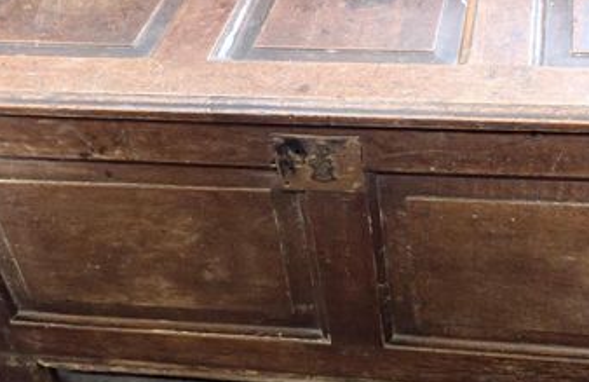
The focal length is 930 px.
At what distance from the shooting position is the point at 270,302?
4.69ft

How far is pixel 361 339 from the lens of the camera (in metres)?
1.42

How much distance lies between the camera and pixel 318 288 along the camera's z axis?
1387 mm

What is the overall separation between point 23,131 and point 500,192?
0.66 m

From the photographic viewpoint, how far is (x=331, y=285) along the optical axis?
4.48 ft

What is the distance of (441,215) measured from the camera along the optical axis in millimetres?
1247

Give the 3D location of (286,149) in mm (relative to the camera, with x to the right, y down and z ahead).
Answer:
(-10, -55, 1224)

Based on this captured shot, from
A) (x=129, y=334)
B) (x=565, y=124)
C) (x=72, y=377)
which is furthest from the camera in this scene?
(x=72, y=377)

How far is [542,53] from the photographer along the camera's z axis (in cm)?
120

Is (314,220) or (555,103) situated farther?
(314,220)

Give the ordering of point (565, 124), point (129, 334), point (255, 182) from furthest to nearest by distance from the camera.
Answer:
point (129, 334) > point (255, 182) > point (565, 124)

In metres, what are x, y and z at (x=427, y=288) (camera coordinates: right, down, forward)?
(0.19, 0.14, 1.34)

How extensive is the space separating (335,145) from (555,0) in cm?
40

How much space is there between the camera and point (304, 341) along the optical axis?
1.45m

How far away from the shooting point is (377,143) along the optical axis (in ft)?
3.89

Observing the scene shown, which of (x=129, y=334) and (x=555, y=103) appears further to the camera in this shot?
(x=129, y=334)

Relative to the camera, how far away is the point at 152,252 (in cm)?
142

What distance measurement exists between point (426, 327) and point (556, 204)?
0.31 meters

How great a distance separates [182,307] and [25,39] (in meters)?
0.47

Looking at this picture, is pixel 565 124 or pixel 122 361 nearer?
pixel 565 124

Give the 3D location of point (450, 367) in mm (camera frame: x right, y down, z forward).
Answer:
(240, 271, 1414)

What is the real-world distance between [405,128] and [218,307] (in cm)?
48

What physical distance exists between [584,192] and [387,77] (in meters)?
0.29
